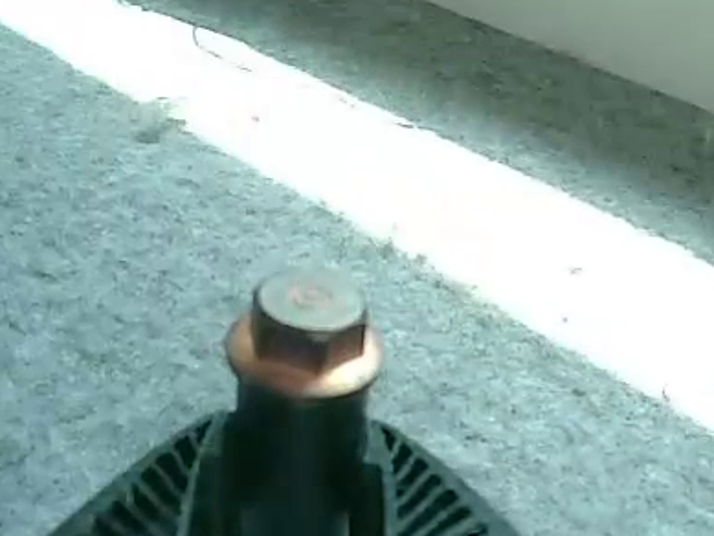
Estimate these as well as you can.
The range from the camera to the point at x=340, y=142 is 0.376 m.
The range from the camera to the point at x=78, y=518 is 0.096 m.
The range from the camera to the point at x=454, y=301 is 0.304 m.
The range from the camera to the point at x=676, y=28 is 0.435 m.
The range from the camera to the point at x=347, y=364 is 0.103 m.
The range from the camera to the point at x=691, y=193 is 0.380 m.
